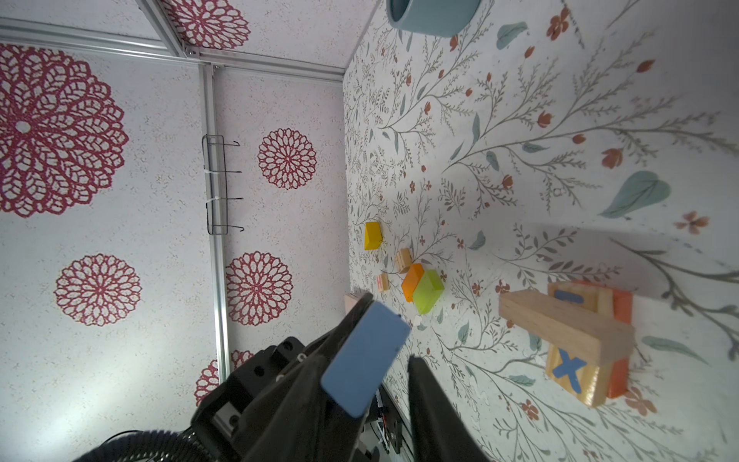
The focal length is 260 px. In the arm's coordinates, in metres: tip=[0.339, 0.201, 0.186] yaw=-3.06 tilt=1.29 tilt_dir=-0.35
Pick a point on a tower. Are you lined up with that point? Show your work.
Tower: pixel (576, 328)
Spot straight below the gripper: (585, 325)
Offset right in the picture: about -0.001 m
Offset up in the picture: about -0.001 m
Picture right, in the arm's axes = (cos(yaw), sin(yaw)) = (cos(-3.06), sin(-3.06)) = (-0.997, -0.082)
Picture up, in the arm's axes = (-sin(yaw), cos(yaw)) = (0.082, -0.997)
Move = offset right * picture right + offset up * picture up = -0.001 * (-0.997, -0.082) + (-0.001) * (0.082, -0.997) = (0.001, 0.001) m
Goal = tip + move = (0.339, 0.201) + (0.001, 0.001) = (0.340, 0.202) m
Length of the move = sqrt(0.001^2 + 0.001^2) = 0.001 m
Lined up (within 0.02 m)? 0.001 < 0.02, so yes
